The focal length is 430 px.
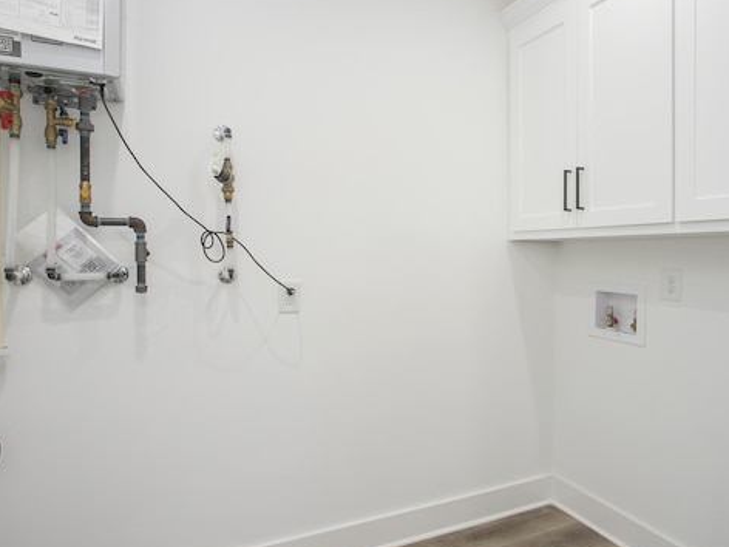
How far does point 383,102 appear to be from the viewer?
1889mm

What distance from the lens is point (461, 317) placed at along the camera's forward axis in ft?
6.79

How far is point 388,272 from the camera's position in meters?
1.94

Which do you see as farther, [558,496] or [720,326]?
[558,496]

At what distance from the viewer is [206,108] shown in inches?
65.1

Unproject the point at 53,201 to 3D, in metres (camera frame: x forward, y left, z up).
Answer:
(1.46, 1.00, 0.24)

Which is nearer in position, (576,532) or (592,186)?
(592,186)

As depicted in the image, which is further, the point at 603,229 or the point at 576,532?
the point at 576,532

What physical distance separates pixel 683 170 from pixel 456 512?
1.73 m

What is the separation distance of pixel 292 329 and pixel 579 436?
4.97 feet

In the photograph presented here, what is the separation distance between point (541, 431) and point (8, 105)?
256 cm

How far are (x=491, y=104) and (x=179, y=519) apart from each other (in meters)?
2.22

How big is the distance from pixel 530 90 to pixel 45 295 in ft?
6.91

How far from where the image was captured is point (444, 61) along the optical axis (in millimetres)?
1978

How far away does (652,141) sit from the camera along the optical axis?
1.46 metres

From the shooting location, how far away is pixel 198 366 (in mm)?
1689

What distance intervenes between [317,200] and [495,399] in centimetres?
130

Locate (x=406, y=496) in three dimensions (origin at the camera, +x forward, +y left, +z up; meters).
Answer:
(2.00, -0.20, -1.00)

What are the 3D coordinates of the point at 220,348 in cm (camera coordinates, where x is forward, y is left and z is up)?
(171, 55, -28)

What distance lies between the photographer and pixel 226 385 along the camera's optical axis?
172 cm

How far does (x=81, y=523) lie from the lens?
5.19 ft
